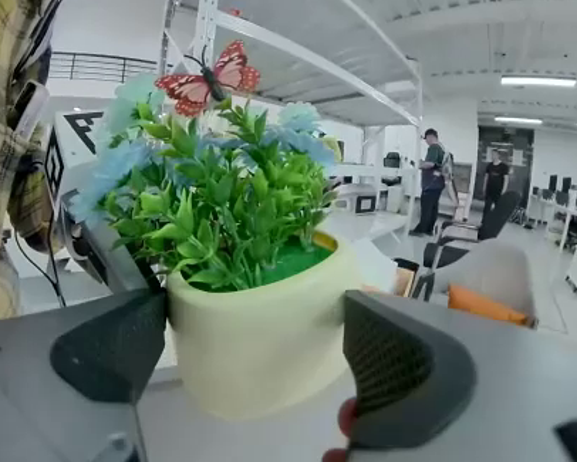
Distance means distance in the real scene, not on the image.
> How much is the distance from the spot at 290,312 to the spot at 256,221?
around 0.037 m
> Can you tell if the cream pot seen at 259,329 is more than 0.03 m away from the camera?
yes
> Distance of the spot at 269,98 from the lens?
around 0.843 m
